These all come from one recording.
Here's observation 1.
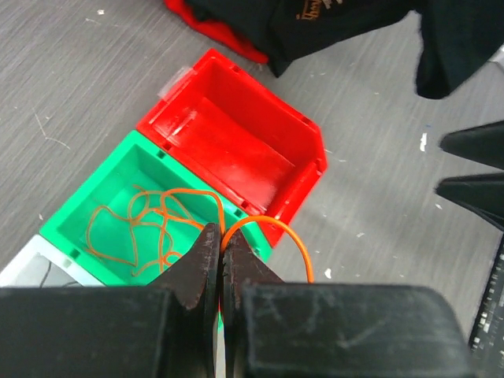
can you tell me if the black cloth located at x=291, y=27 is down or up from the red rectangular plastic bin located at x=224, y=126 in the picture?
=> up
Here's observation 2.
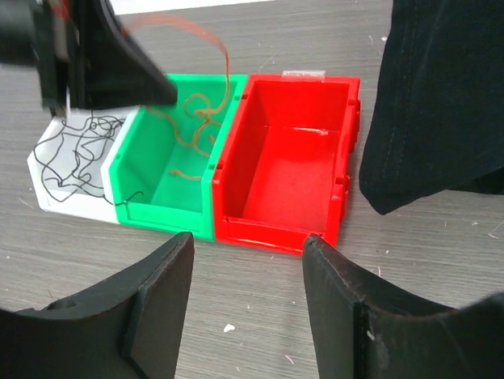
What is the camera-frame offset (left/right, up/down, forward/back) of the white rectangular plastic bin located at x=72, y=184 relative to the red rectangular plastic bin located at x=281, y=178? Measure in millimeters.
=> left by 261 millimeters / down by 5 millimeters / forward by 32 millimeters
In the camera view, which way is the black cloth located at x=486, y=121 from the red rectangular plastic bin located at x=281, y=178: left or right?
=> right
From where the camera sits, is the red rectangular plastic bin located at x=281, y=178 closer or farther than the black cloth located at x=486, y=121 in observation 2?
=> farther
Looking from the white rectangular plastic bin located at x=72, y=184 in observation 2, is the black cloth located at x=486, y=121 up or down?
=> up
